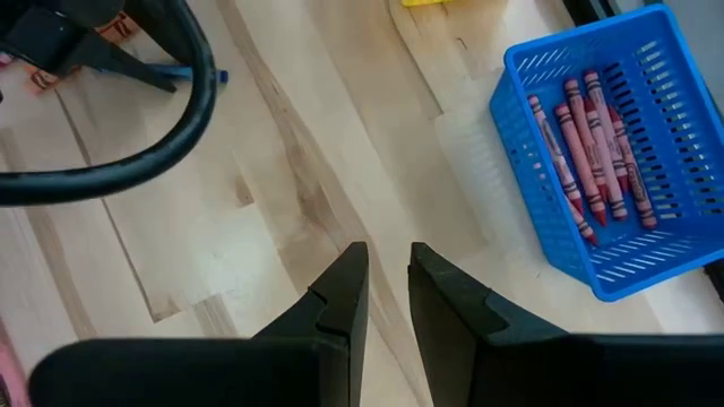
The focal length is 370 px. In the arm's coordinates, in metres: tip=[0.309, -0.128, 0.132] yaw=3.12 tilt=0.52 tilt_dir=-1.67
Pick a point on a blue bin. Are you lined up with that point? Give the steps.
Blue bin: at (611, 136)
Spot straight below the gripper: (366, 262)
Error right in the picture ≈ 0.172 m
Error up in the picture ≈ 0.089 m
Picture right, in the arm's axes = (cos(yaw), sin(yaw)) = (cos(3.12), sin(3.12)) = (-1.000, 0.022)
Picture up, in the arm's axes = (-sin(yaw), cos(yaw)) = (-0.022, -1.000)
Move = error right * picture right + error up * picture up = 0.172 * (-1.000, 0.022) + 0.089 * (-0.022, -1.000) = (-0.174, -0.085) m
Goal = tip + move = (0.309, -0.128) + (-0.174, -0.085) = (0.135, -0.213) m
Distance to move = sqrt((-0.174)^2 + (-0.085)^2) = 0.194 m
Lined up (within 0.02 m)? 0.194 >= 0.02, so no
